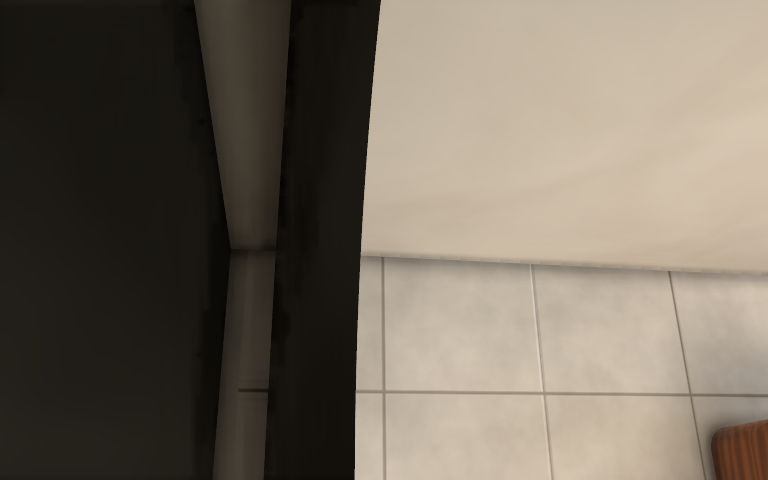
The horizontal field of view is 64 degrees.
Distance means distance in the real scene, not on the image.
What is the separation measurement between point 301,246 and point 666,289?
4.335 feet

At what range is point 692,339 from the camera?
121.7cm

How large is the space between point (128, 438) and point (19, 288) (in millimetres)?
195

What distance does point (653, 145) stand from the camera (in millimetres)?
755

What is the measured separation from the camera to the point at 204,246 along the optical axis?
0.685m

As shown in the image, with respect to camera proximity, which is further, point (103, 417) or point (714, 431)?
point (714, 431)

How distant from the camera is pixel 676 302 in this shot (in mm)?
1239

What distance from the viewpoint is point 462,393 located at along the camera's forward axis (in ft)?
3.592

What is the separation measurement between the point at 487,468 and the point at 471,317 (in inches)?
10.48

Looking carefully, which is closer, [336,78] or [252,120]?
[336,78]

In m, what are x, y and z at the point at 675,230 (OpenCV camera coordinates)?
(0.495, -0.016, 1.037)

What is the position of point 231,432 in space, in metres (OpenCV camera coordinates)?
(-0.250, 0.316, 1.002)

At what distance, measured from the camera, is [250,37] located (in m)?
0.556

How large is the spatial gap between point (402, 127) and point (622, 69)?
241 mm

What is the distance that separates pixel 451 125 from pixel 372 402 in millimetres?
555

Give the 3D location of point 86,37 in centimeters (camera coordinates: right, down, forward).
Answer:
(-11.7, -8.0, 24.0)

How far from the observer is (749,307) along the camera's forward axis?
126.7 centimetres

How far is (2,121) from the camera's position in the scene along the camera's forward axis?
0.564 ft

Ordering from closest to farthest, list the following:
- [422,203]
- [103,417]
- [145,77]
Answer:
[103,417] → [145,77] → [422,203]

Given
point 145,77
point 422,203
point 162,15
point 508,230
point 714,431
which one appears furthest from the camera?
point 714,431

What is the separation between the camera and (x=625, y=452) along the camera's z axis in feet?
3.653

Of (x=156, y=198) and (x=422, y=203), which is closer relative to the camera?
(x=156, y=198)

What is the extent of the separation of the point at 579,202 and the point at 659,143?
0.186m
